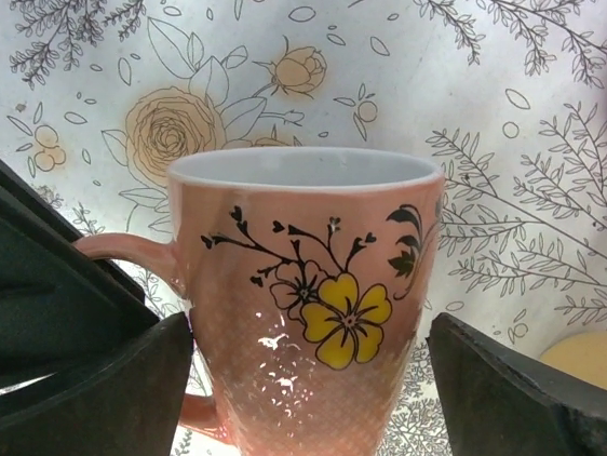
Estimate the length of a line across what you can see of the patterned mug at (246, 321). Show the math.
True size ≈ 10.2 cm
Edge pixels: (231, 444), (268, 147)
Size in the image = sqrt((268 - 231)^2 + (444 - 147)^2) = 299 px
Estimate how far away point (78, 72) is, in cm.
17.9
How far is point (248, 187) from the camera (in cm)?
10.1
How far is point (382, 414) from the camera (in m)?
0.137
